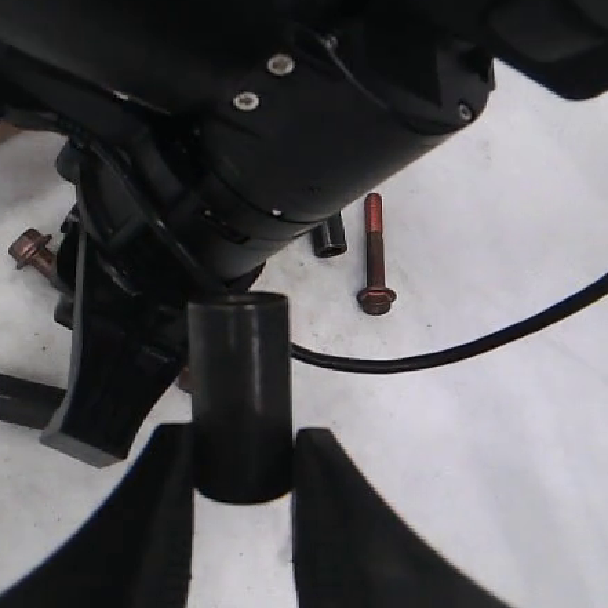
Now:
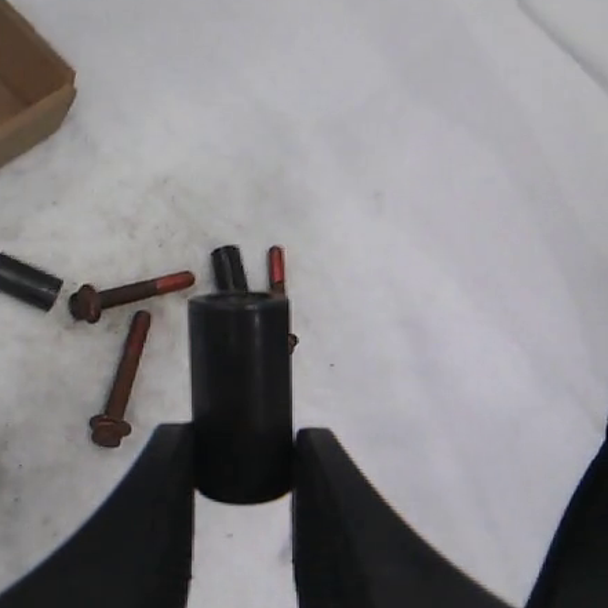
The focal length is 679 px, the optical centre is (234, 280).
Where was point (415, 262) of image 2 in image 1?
[522, 218]
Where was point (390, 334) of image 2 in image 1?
[491, 294]
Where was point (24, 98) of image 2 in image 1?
hidden
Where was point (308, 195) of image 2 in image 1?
hidden
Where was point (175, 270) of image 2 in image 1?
hidden
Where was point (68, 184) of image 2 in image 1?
hidden
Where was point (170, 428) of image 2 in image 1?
on the gripper
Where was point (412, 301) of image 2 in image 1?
[517, 260]
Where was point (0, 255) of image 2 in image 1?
hidden
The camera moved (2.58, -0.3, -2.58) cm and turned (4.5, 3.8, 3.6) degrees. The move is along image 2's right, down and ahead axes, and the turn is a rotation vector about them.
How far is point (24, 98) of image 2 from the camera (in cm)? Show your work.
In image 1: hidden, so can't triangulate
Estimated depth ≈ 39.3 cm
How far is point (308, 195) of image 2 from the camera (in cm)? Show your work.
In image 1: hidden, so can't triangulate
Estimated depth ≈ 46.2 cm
